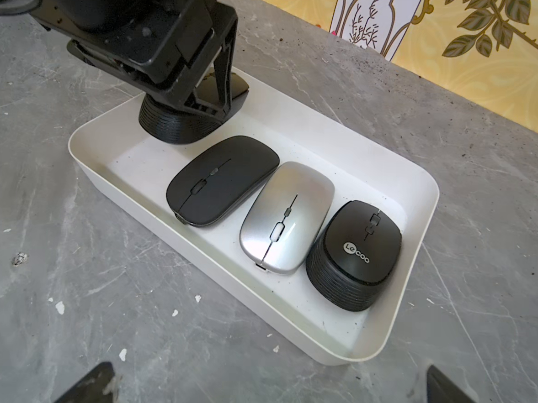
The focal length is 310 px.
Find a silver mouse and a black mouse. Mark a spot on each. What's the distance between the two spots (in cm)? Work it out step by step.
Silver mouse: at (292, 204), depth ≈ 25.8 cm
Black mouse: at (215, 181), depth ≈ 26.9 cm
Offset across the image ≈ 6.8 cm
Depth offset = 26.9 - 25.8 = 1.1 cm
Straight-line distance = √(offset across the image² + depth offset²) = √(6.8² + 1.1²) = 6.9 cm
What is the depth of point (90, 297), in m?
0.21
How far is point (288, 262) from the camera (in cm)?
23.5
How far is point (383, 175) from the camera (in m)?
0.31
